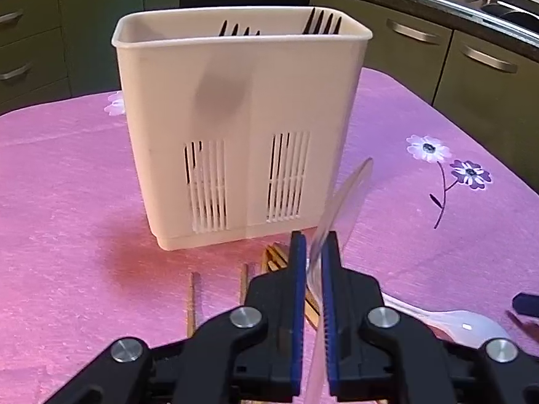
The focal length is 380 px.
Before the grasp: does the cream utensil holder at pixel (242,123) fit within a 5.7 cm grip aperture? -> No.
